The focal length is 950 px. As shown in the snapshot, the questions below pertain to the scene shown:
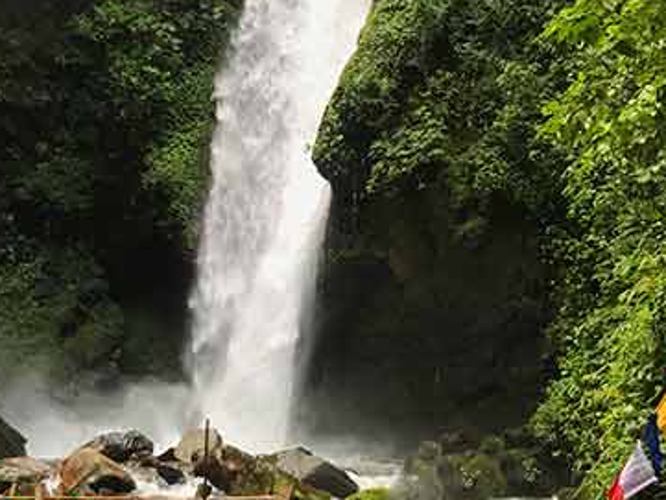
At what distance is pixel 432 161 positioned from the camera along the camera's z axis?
1309 cm

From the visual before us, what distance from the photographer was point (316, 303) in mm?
15828

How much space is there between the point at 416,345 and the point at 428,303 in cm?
90

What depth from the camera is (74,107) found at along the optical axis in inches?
733

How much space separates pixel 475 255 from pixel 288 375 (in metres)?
4.82

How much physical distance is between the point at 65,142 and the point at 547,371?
1084 centimetres

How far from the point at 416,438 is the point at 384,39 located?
6.12 m

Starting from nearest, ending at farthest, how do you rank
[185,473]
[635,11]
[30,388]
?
[635,11] → [185,473] → [30,388]

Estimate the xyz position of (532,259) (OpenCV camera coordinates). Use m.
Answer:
(2.58, 0.12, 12.44)

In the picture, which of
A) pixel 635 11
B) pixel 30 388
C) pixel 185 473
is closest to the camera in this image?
pixel 635 11

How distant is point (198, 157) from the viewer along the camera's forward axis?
18.4m

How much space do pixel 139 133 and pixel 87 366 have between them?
15.2 ft

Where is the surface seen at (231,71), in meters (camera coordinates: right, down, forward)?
(-2.09, -3.66, 19.34)

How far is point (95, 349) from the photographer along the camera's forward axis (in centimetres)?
1798

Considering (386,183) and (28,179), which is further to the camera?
(28,179)

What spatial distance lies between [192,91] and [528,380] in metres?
9.66

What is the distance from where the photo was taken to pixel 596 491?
817cm

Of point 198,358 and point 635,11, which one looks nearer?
point 635,11

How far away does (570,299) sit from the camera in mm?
11676

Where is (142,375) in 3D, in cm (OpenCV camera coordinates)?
(-371, 244, 1842)

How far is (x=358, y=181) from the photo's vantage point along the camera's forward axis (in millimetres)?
14294

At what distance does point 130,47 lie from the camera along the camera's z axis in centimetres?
1891

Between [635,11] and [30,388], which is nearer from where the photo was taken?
[635,11]
